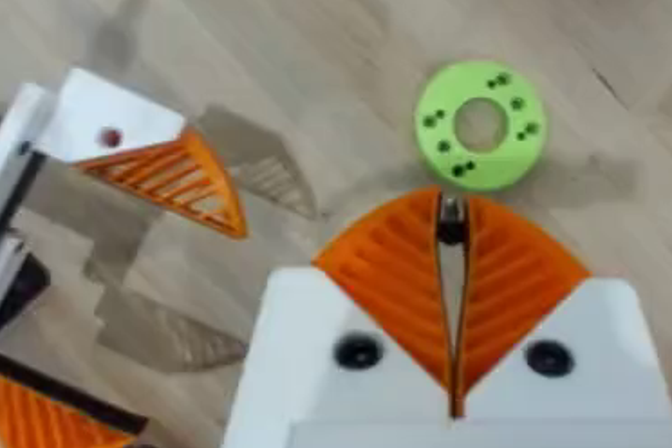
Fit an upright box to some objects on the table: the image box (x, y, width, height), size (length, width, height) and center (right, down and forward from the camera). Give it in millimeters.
1. green ring: [414, 61, 133, 130], [87, 85, 21], [98, -66, 441] mm

